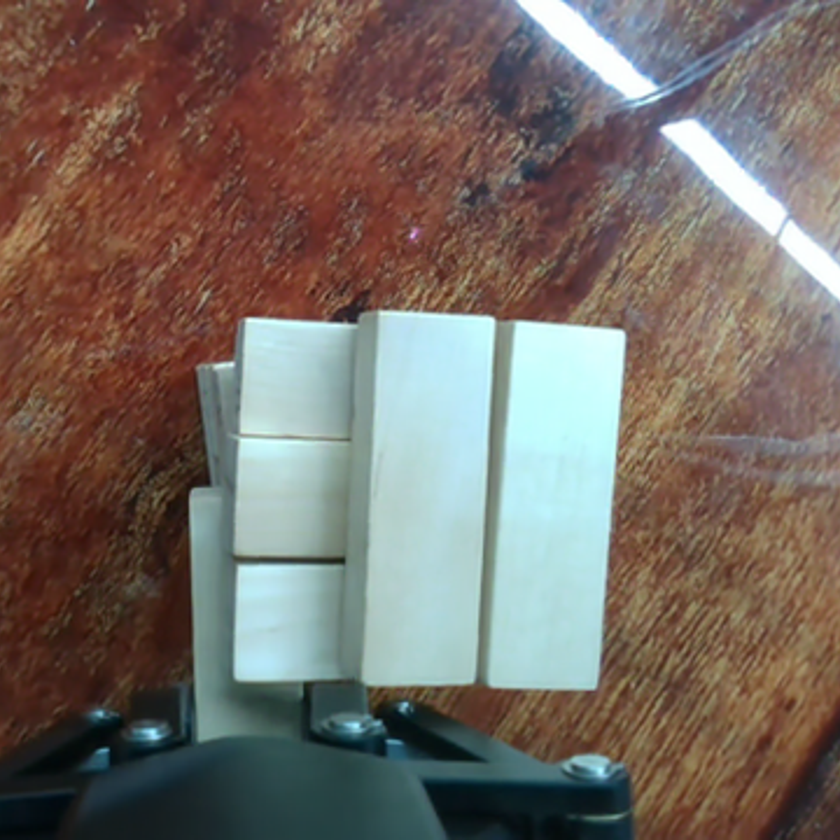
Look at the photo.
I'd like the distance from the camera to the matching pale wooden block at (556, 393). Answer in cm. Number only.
21.8
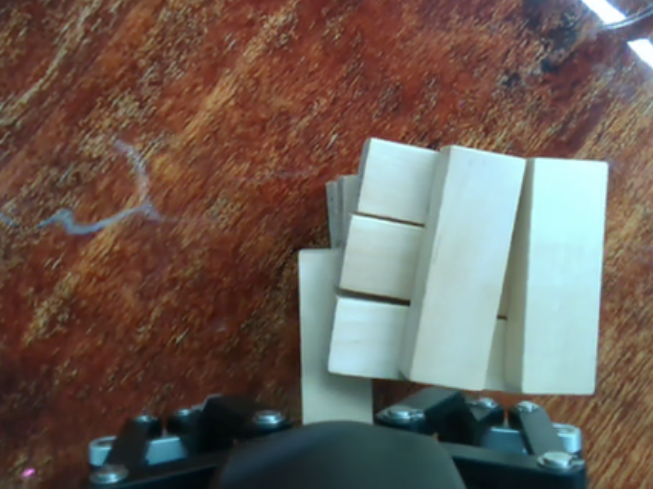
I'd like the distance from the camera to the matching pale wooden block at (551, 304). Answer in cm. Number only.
22.2
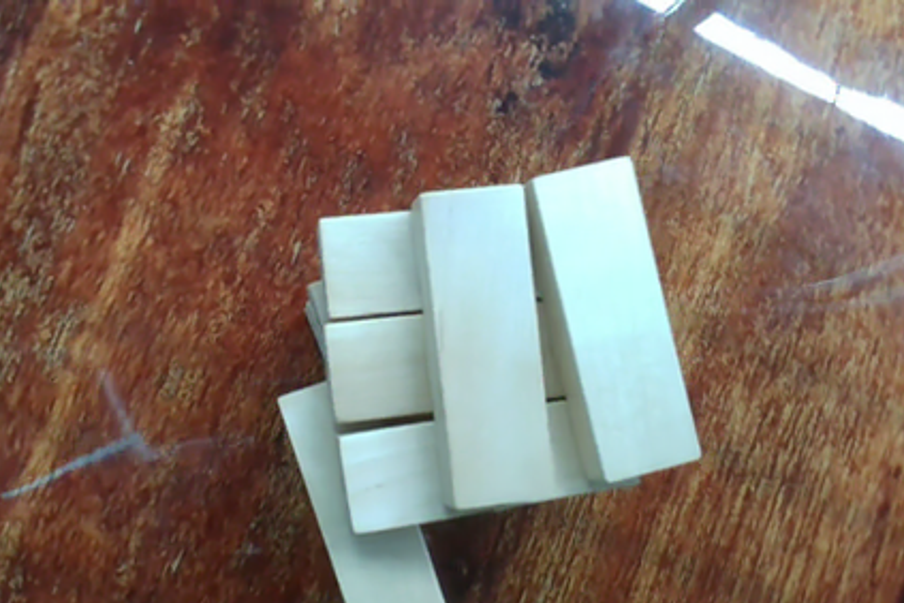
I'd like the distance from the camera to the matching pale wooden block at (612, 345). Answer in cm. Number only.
23.1
